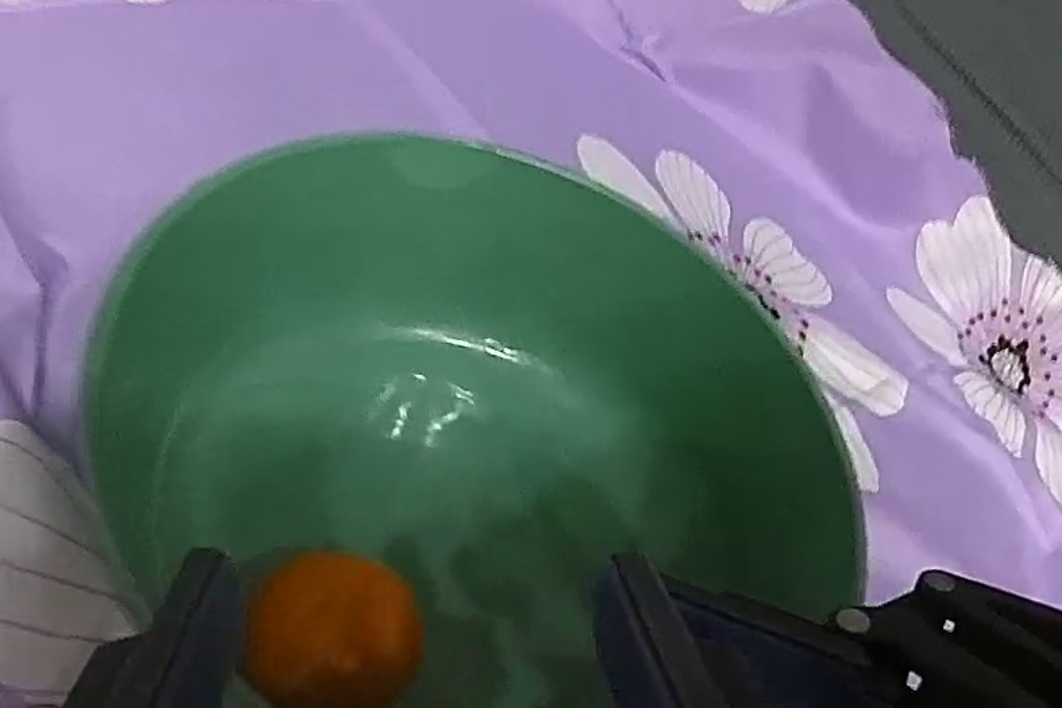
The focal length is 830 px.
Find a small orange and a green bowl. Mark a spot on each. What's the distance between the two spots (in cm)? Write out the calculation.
Small orange: pixel (331, 626), depth ~ 18.3 cm
Green bowl: pixel (436, 359), depth ~ 29.2 cm
Offset in the image plane ~ 6.7 cm
Depth offset = 29.2 - 18.3 = 10.9 cm
Distance = sqrt(offset in the image plane**2 + depth offset**2) = sqrt(6.7**2 + 10.9**2) = 12.8 cm
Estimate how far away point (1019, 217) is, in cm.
53.4
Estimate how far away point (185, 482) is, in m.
0.22
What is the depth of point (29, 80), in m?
0.33
